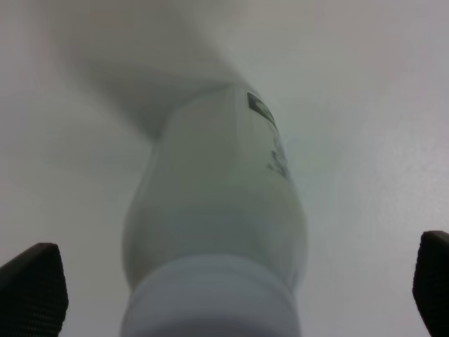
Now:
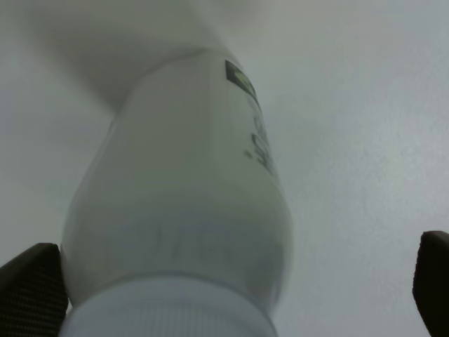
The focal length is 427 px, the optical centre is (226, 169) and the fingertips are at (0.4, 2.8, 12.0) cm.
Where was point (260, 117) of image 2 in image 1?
[278, 138]
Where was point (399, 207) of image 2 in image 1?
[403, 217]
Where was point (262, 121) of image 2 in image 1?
[280, 142]
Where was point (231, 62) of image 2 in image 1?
[252, 94]
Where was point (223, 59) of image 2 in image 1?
[245, 92]
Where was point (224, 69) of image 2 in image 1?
[247, 101]
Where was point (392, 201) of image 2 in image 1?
[397, 212]
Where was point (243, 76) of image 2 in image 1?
[263, 105]
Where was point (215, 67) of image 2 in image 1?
[237, 98]
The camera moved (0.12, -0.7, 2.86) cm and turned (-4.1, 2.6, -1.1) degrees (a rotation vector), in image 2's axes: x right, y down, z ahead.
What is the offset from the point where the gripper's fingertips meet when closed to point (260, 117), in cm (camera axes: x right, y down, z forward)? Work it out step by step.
Same point in image 1: (278, 138)
Lens distortion: small
Without the rotation = (278, 138) rotated by (4.1, -2.6, 1.1) degrees = (260, 108)
Shift in y = 108 - 117 = -9 px, too small to triangulate
Estimated depth ≈ 18.0 cm
Right of the camera = (x - centre x) × depth / focal length = (260 - 226) × 18.0 / 427 = 1.4 cm
Down from the camera = (y - centre y) × depth / focal length = (117 - 169) × 18.0 / 427 = -2.2 cm
Offset = (right, down, depth) - fingertips = (1.4, -2.2, 18.0) - (0.4, 2.8, 12.0) = (1.0, -5.0, 6.0) cm
Between the fingers? no
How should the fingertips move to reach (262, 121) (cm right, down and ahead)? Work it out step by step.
Same point in image 1: (280, 142)
Lens distortion: small
Without the rotation = (280, 142) rotated by (4.1, -2.6, 1.1) degrees = (262, 112)
Shift in y = 112 - 121 = -9 px, too small to triangulate
Estimated depth ≈ 18.4 cm
Right of the camera = (x - centre x) × depth / focal length = (262 - 226) × 18.4 / 427 = 1.6 cm
Down from the camera = (y - centre y) × depth / focal length = (121 - 169) × 18.4 / 427 = -2.1 cm
Offset = (right, down, depth) - fingertips = (1.6, -2.1, 18.4) - (0.4, 2.8, 12.0) = (1.2, -4.9, 6.4) cm
Between the fingers? no
